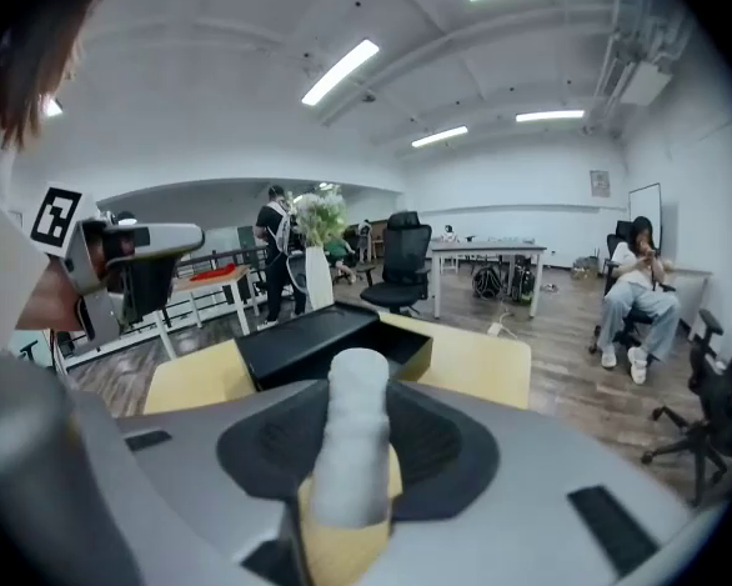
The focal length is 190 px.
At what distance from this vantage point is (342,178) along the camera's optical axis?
3649 millimetres

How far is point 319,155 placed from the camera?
3.17m

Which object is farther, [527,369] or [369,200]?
[369,200]

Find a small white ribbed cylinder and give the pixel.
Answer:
(354, 434)

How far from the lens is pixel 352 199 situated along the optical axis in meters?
5.97

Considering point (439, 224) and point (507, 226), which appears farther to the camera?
point (439, 224)

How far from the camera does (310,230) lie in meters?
0.48

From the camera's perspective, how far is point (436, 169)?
4.17 meters

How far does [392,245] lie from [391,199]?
160.76 inches

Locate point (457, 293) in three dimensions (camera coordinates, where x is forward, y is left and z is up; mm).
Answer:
(2617, -1343, -4)

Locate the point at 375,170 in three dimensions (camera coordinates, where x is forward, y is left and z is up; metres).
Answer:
(4.211, -0.253, 3.059)

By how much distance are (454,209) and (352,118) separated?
3.17 m

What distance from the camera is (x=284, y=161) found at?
2739 millimetres

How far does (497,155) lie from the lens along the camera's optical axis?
310.9 centimetres

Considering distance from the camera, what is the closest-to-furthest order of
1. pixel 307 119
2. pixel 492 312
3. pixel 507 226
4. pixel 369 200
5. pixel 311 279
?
pixel 311 279, pixel 492 312, pixel 307 119, pixel 507 226, pixel 369 200

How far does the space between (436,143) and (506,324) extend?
181.73 inches

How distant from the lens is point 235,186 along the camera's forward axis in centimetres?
504.1

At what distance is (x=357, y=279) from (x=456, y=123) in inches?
154.20
